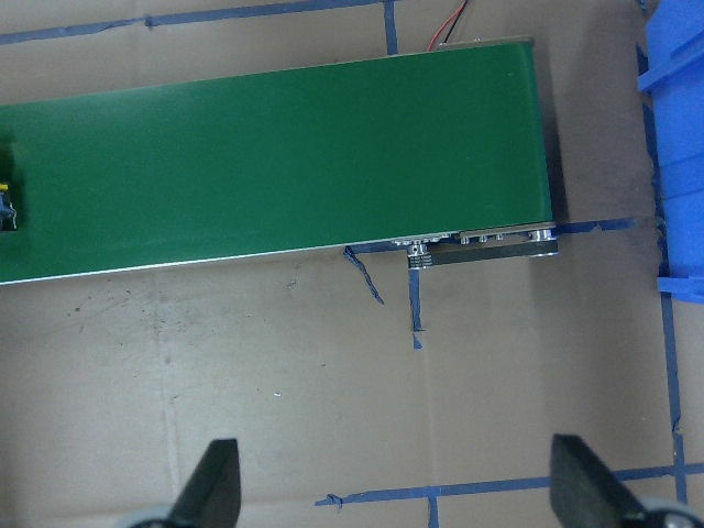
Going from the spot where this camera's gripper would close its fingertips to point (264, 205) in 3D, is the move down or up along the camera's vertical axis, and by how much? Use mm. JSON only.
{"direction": "up", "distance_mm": 107}

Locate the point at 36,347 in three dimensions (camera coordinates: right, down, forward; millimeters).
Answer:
(-312, 82, 502)

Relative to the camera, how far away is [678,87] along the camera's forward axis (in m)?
0.44

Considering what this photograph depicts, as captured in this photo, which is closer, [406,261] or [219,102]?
[219,102]

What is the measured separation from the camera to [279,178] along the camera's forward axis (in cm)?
42.6

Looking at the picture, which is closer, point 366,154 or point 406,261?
point 366,154

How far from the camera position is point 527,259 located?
0.49 metres

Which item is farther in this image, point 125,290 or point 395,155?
point 125,290

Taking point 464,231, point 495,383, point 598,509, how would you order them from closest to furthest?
point 598,509
point 464,231
point 495,383

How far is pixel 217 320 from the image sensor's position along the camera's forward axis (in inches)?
19.62

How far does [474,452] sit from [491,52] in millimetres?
364

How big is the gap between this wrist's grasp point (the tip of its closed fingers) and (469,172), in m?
0.30

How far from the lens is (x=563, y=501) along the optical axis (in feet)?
0.45

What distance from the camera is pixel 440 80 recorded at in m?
0.42

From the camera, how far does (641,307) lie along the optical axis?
49.0 cm

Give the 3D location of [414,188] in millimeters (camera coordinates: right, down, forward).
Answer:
(49, -62, 423)

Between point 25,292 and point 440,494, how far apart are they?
1.479 ft

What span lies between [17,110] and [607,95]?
0.53 meters

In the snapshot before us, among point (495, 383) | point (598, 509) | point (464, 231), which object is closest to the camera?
point (598, 509)

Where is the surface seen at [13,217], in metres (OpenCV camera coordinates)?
(-0.287, -0.040, 0.430)

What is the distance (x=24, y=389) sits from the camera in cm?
50.2

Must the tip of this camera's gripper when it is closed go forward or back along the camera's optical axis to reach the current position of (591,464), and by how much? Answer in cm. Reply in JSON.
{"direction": "back", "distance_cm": 3.5}

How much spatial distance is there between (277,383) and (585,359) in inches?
11.72

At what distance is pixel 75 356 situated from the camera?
1.644ft

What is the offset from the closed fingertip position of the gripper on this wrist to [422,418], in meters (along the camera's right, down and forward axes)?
(0.055, 0.092, 0.334)

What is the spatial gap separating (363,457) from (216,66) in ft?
1.33

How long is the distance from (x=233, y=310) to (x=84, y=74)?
0.902 ft
